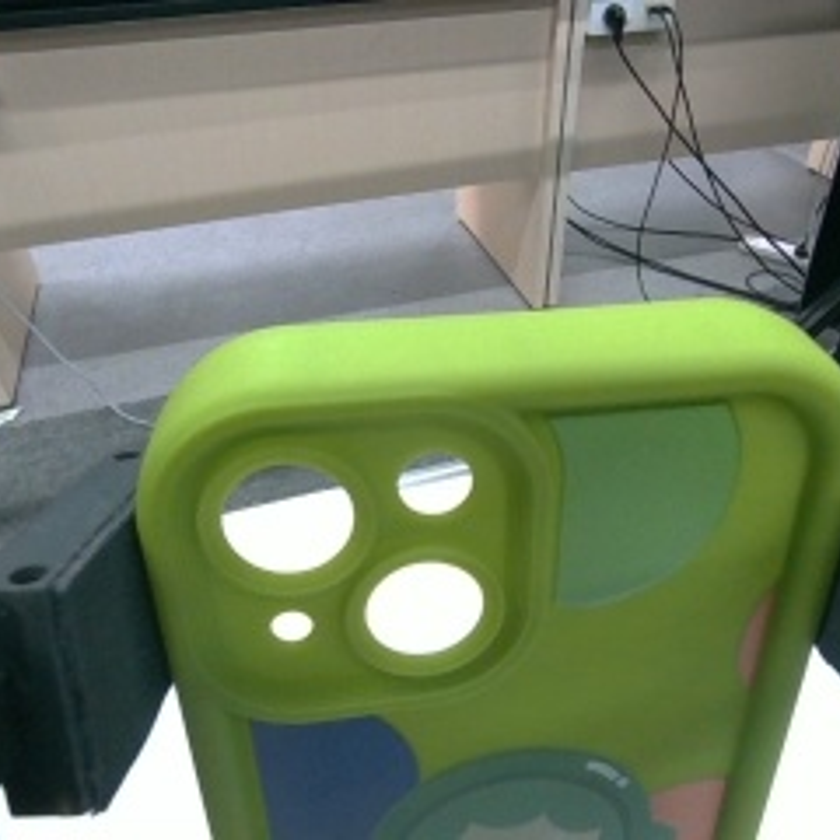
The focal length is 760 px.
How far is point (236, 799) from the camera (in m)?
0.078
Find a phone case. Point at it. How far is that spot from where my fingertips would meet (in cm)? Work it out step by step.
Where the fingertips would meet: pixel (501, 464), depth ≈ 11.2 cm
Phone case: pixel (512, 670), depth ≈ 7.9 cm
Forward = object depth − fingertip depth = 7.9 − 11.2 = -3.3 cm
Right of the fingertips ≈ -0.2 cm
Down from the fingertips ≈ 1.9 cm
Distance = √(forward² + right² + down²) = √((-3.3)² + (-0.2)² + 1.9²) = 3.8 cm
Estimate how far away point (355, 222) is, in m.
2.184
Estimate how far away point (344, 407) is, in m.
0.062
